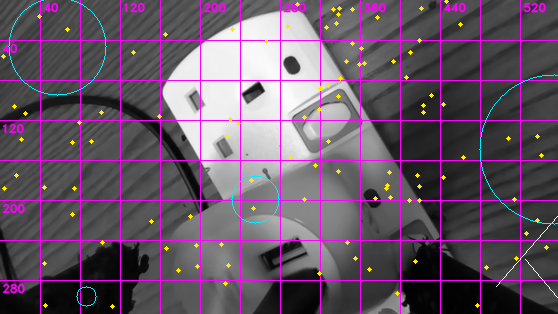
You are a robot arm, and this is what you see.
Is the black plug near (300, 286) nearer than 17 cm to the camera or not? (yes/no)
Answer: Yes.
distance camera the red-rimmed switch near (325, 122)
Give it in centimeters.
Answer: About 10.1 cm.
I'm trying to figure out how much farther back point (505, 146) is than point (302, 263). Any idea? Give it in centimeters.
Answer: About 3.2 cm.
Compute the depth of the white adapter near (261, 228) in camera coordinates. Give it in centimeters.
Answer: About 7.5 cm.
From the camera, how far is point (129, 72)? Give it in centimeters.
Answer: About 15.2 cm.
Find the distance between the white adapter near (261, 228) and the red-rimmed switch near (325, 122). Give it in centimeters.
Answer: About 4.5 cm.
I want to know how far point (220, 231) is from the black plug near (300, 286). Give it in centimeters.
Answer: About 2.7 cm.
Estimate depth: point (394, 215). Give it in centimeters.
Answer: About 9.9 cm.
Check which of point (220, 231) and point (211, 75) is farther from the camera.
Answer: Point (211, 75).
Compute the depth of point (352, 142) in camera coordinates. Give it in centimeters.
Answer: About 10.0 cm.
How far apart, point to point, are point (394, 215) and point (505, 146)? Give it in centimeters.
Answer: About 5.1 cm.
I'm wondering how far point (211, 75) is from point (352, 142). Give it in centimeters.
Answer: About 5.9 cm.
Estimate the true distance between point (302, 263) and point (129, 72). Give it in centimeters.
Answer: About 13.8 cm.
